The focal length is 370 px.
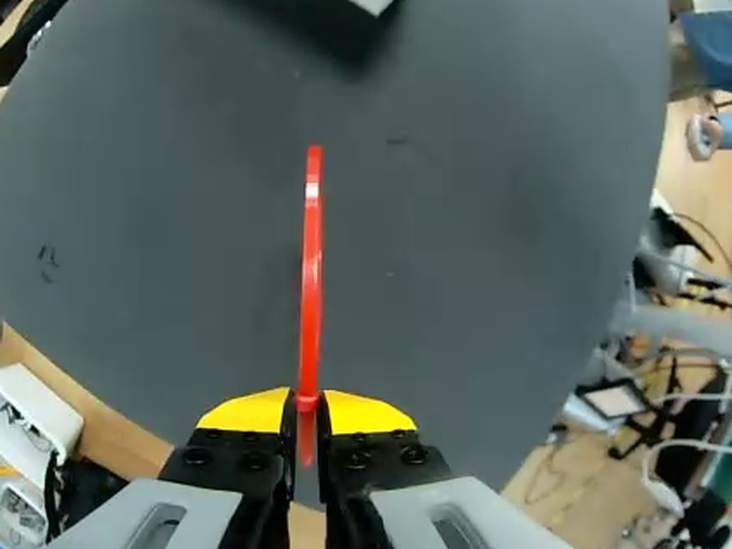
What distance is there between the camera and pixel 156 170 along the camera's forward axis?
0.802 ft

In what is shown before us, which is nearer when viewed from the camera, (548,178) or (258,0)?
(258,0)

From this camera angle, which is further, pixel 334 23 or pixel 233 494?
pixel 334 23

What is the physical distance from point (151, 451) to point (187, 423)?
3.410ft

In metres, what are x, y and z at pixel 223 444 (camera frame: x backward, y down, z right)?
(-0.070, 0.038, -0.030)

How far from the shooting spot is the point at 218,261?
26.5 cm

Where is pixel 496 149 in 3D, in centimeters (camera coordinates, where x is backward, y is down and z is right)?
(-30.5, -11.0, 12.2)

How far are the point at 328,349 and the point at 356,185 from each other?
13.3cm

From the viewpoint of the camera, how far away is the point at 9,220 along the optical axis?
21.2 cm

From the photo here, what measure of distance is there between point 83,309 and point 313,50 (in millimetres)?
297

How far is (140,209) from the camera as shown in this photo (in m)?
0.24

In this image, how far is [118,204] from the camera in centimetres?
24.0

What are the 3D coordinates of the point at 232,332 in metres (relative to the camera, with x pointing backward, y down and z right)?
(-0.274, 0.048, -0.104)

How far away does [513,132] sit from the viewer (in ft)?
1.01

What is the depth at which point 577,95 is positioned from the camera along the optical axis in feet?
1.06

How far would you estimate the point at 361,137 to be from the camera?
27.8cm

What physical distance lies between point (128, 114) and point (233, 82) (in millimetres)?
94

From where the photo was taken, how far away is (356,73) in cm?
27.0

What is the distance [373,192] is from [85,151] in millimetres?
248

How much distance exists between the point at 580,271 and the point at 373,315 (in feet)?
0.76
